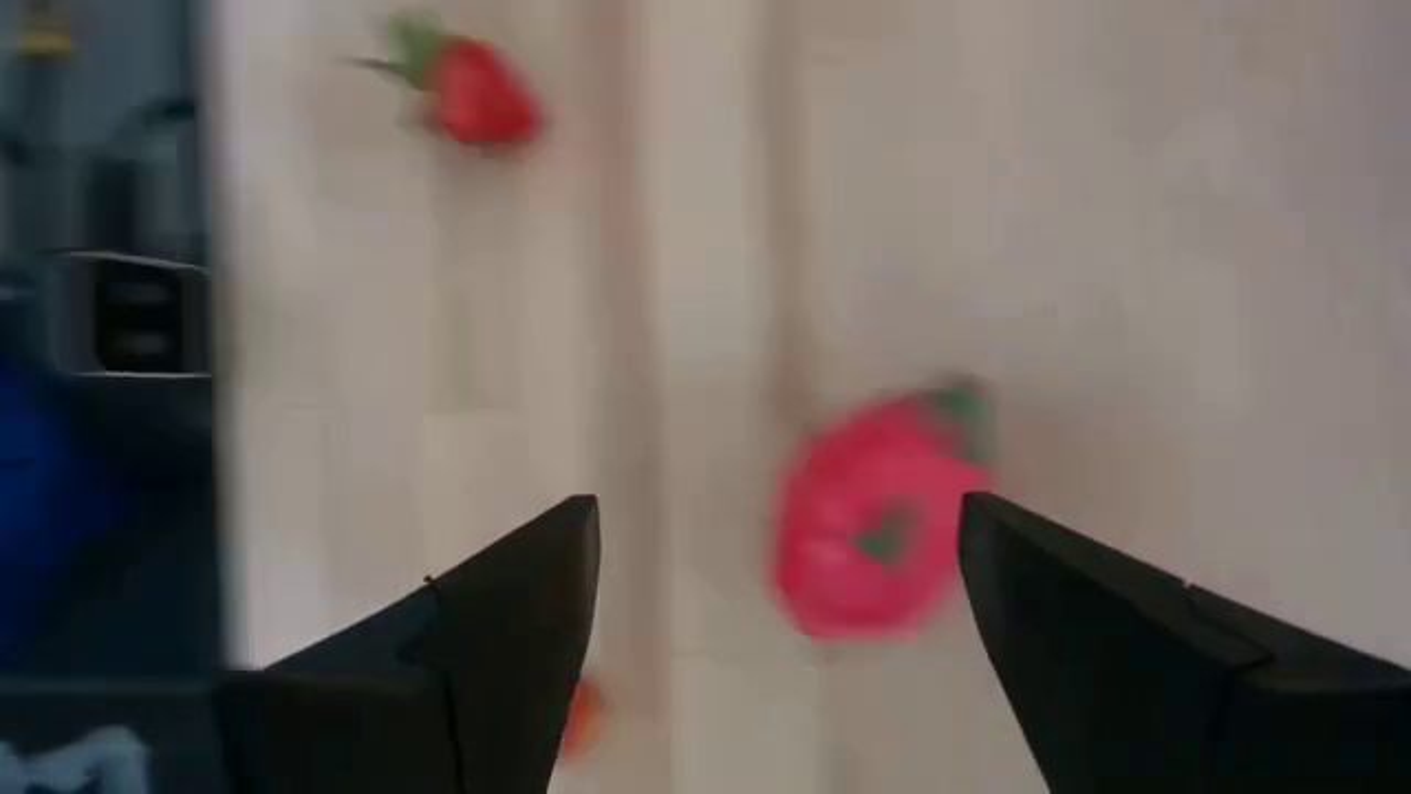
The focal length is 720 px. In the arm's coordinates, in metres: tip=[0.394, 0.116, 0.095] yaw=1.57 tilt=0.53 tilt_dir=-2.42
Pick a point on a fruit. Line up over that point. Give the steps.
Fruit: pixel (876, 519)
Where the gripper would land: (843, 492)
Error right in the picture ≈ 0.007 m
Error up in the picture ≈ -0.006 m
Picture right, in the arm's axes = (cos(yaw), sin(yaw)) = (cos(1.57), sin(1.57)) = (0.001, 1.000)
Picture up, in the arm's axes = (-sin(yaw), cos(yaw)) = (-1.000, 0.001)
Move = error right × picture right + error up × picture up = 0.007 × (0.001, 1.000) + (-0.006) × (-1.000, 0.001) = (0.006, 0.007) m
Goal = tip + move = (0.394, 0.116) + (0.006, 0.007) = (0.400, 0.123) m
Length of the move = √(0.006² + 0.007²) = 0.009 m
Already lined up (within 0.02 m)? 0.009 < 0.02, so yes
